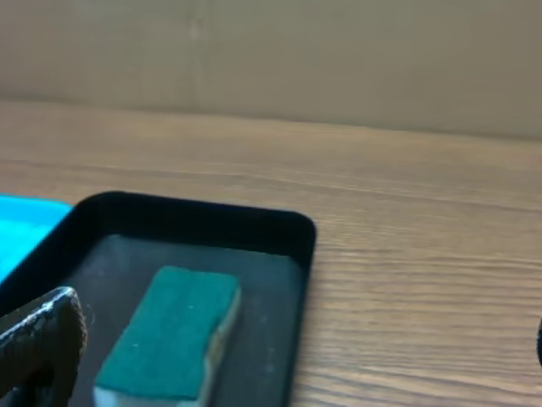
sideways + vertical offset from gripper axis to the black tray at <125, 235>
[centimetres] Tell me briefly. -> The gripper should go 15.2cm left and 16.2cm down.
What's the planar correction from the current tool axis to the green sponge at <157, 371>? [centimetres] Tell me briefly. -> It's 8.0cm left and 14.4cm down in the gripper's frame.
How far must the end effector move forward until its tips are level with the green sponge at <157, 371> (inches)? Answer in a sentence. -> In the gripper's forward direction, the gap from the tips to the green sponge at <157, 371> measures 4.1in.
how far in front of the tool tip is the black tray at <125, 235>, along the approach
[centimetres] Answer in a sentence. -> For the fingertips to be even with the black tray at <125, 235>, the arm must advance 25.0cm.
